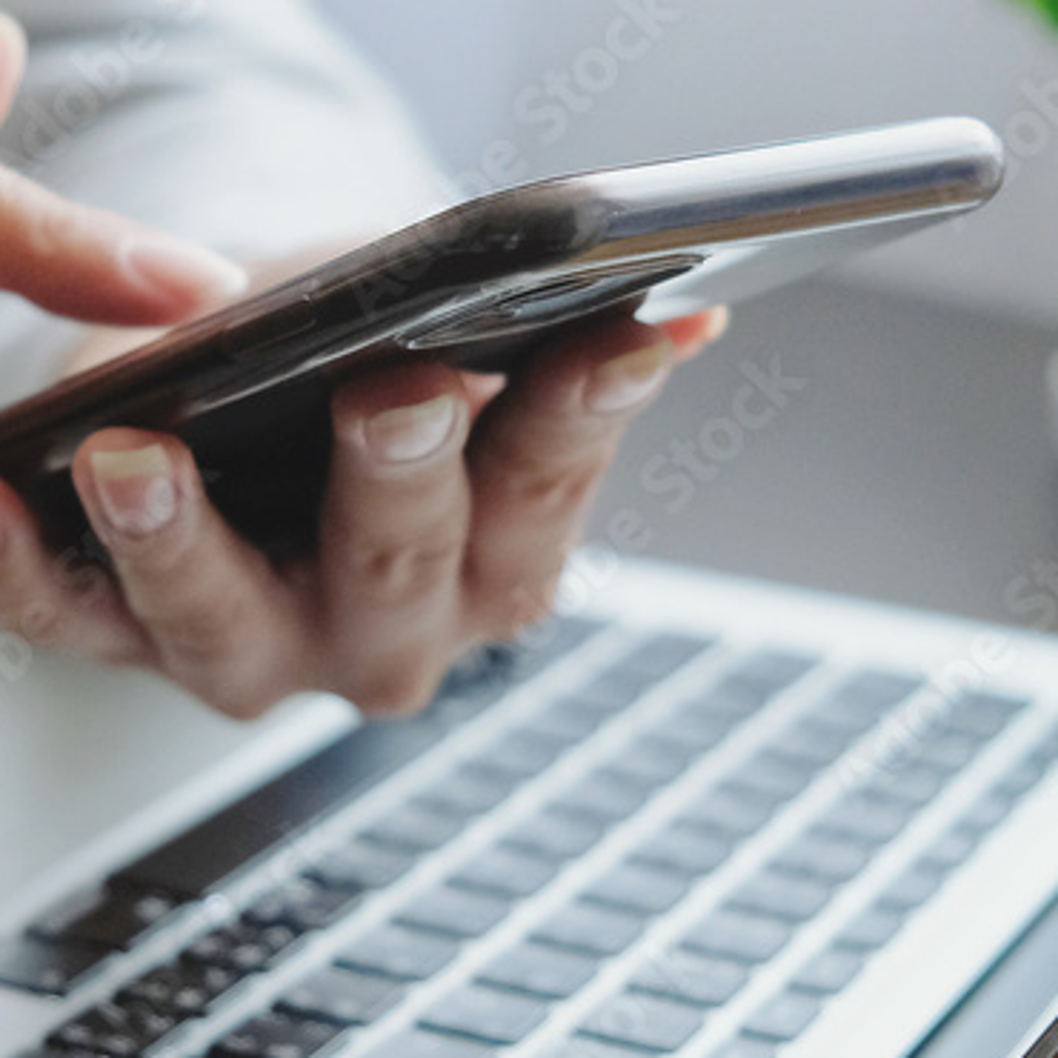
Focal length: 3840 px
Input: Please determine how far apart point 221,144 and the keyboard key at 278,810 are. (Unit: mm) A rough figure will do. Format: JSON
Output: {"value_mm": 224}
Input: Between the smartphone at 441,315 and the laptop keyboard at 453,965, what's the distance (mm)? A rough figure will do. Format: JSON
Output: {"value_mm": 102}
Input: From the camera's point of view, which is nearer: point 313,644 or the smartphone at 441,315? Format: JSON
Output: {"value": "smartphone at 441,315"}
